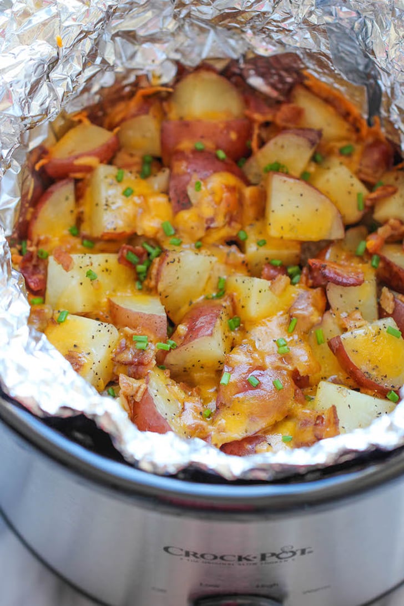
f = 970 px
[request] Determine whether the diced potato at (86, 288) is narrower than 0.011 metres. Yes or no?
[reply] no
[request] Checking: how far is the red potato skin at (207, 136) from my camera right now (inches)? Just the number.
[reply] 17.9
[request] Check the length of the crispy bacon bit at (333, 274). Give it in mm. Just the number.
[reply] 24
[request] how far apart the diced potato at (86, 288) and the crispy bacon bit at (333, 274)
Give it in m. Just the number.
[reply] 0.108
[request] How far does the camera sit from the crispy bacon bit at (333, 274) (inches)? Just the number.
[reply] 16.7
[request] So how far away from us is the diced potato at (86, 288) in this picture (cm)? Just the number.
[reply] 42.2
